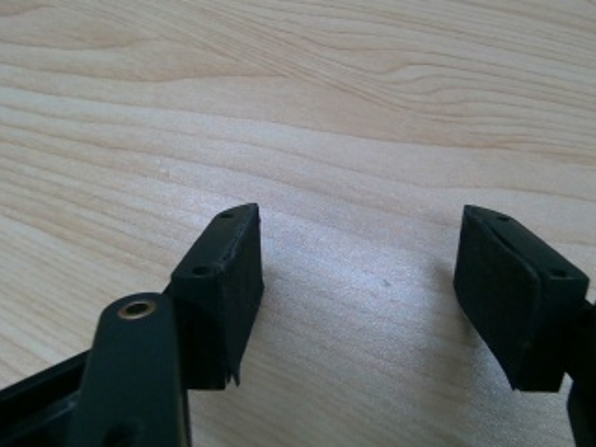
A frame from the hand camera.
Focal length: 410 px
**Estimate how far the spot at x=293, y=25 lies from the spot at x=589, y=207 in the physical scene. Answer in a sentence.**
Between the spot at x=589, y=207 and the spot at x=293, y=25, the distance is 12.6 cm.

**distance camera the spot at x=589, y=207
Answer in a sentence.**
The range from the camera to the spot at x=589, y=207 is 11.5 cm.

**What is the direct line distance between the spot at x=453, y=354 and the spot at x=120, y=67? Answer in a sentence.**
The real-world distance between the spot at x=453, y=354 and the spot at x=120, y=67 is approximately 15.0 cm.

**Can you tell how far the spot at x=453, y=354 is from the camera? Answer in a sentence.**
The spot at x=453, y=354 is at a depth of 9.7 cm.

**Give me the direct distance from the spot at x=259, y=323 to the spot at x=397, y=300. Answer in a sentence.**
The Euclidean distance from the spot at x=259, y=323 to the spot at x=397, y=300 measures 3.6 cm.

**What's the camera depth reading for the spot at x=259, y=323? Answer in a sentence.**
The photo places the spot at x=259, y=323 at a depth of 10.4 cm.

**From the camera, how far is the spot at x=302, y=380? Answer in a sentence.**
Looking through the camera, the spot at x=302, y=380 is about 9.7 cm away.

**How far off is the spot at x=293, y=25 from whoever took this picture? Answer in a sentence.**
The spot at x=293, y=25 sits 16.3 cm from the camera.

